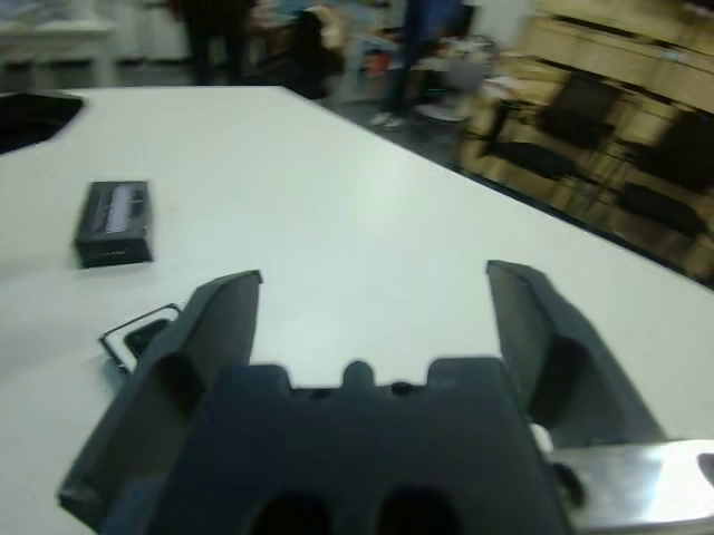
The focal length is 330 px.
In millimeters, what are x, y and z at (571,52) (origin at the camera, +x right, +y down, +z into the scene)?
(1388, -1593, 2223)

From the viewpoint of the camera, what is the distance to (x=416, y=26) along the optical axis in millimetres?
2565

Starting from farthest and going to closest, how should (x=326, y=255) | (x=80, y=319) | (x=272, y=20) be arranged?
(x=272, y=20)
(x=326, y=255)
(x=80, y=319)

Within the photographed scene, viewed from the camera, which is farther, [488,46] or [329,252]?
[488,46]

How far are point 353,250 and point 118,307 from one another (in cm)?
21.8

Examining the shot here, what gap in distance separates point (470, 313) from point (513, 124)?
237.3 centimetres

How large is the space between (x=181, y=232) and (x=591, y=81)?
8.512ft

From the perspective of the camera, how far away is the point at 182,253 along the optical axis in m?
0.312

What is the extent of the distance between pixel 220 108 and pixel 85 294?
1.764 ft

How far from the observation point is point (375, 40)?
3.333 meters

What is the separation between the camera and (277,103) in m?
0.756

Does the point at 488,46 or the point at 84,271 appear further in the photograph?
the point at 488,46

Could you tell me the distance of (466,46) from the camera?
304.6 centimetres

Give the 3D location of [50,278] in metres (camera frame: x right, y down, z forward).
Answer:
(-0.252, -0.006, 0.258)

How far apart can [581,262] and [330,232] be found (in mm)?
341

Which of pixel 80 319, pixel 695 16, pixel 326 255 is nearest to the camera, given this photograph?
pixel 80 319

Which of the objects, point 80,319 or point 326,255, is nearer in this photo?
point 80,319

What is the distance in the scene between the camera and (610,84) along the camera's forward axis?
2.125 meters

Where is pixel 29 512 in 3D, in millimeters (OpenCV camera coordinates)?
(-162, 108, 148)

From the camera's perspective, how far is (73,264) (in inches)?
10.76

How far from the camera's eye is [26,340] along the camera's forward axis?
0.704ft

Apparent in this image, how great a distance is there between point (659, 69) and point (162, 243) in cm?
282.9

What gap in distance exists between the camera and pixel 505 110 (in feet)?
6.814
